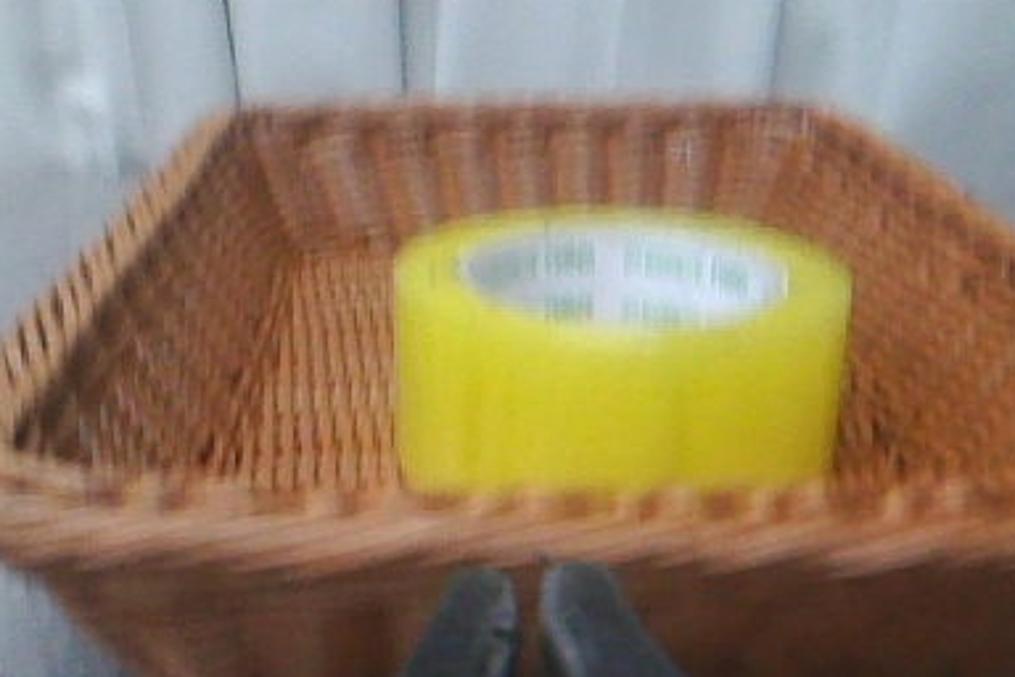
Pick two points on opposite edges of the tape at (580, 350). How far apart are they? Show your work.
Real size ≈ 10.2 cm
Edges: (398, 351), (845, 347)
Size in pixels = sqrt((845 - 398)^2 + (351 - 347)^2) = 447 px
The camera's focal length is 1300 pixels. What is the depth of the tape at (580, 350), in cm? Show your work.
Depth = focal length * real size / size in pixels = 1300 * 10.2 / 447 = 29.7 cm
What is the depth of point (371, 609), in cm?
20.9
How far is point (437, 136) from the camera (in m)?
0.499
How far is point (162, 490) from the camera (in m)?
0.197
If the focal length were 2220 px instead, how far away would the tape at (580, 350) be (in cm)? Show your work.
Depth = focal length * real size / size in pixels = 2220 * 10.2 / 447 = 50.7 cm
